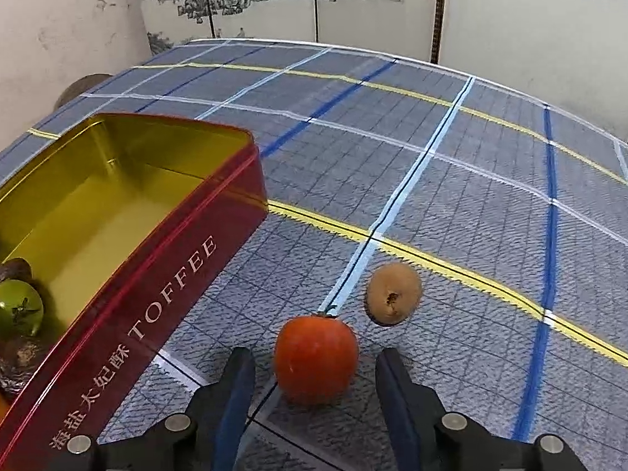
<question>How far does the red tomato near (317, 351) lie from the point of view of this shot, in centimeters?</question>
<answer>Roughly 11.5 centimeters from the viewpoint.</answer>
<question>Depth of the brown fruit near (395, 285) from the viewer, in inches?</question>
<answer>Looks like 5.5 inches.</answer>
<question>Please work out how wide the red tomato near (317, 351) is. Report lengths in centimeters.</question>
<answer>I'd say 3.0 centimeters.</answer>
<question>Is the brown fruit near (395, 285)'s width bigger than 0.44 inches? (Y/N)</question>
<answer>Y</answer>
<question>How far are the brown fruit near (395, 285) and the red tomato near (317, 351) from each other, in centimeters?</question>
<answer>About 4.5 centimeters, straight-line.</answer>
